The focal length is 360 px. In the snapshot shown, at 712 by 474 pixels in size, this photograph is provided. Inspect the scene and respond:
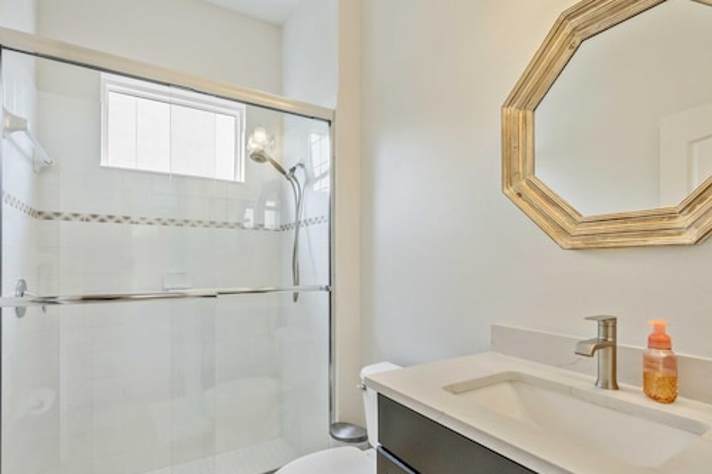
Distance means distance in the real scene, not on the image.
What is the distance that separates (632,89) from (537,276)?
53 centimetres

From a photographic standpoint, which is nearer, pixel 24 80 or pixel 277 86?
pixel 24 80

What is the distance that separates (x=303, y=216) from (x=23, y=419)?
5.07ft

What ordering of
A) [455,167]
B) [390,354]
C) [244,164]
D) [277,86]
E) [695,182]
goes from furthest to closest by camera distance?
1. [277,86]
2. [244,164]
3. [390,354]
4. [455,167]
5. [695,182]

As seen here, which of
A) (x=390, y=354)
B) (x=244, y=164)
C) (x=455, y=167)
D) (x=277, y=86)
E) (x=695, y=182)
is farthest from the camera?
(x=277, y=86)

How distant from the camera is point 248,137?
209 centimetres

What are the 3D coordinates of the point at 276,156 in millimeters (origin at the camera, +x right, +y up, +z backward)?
(-472, 469, -2169)

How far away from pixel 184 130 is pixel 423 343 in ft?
5.30

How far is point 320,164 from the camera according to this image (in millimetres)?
2069

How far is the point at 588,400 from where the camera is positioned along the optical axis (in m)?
0.84

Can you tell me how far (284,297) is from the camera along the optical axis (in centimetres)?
211

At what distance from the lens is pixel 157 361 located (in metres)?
1.91

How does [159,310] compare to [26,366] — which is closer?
[26,366]

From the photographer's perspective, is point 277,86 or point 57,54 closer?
point 57,54

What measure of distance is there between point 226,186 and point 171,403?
1.23 metres

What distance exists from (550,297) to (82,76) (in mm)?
2102

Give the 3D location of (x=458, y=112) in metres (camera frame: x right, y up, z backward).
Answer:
(0.38, 0.46, -1.39)

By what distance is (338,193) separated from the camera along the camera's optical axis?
76.7 inches

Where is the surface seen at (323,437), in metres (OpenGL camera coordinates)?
(-0.18, -1.11, -1.95)

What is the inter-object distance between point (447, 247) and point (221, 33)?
2.17m

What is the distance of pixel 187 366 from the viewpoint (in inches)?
76.6

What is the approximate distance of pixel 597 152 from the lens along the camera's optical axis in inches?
39.8

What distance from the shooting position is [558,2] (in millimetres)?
1089
